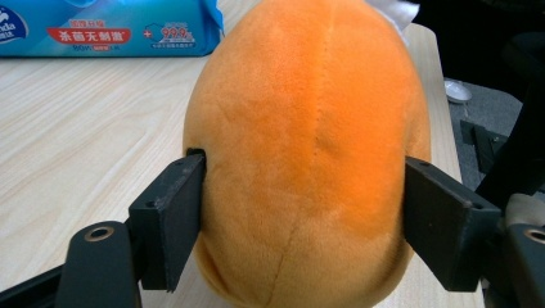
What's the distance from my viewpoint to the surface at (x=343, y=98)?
7.3 cm

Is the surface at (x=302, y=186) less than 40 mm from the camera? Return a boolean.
false

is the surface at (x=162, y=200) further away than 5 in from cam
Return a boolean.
false

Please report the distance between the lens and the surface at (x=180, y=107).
22.3 cm

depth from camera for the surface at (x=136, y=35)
24.1 cm

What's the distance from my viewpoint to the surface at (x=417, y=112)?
9.0 cm

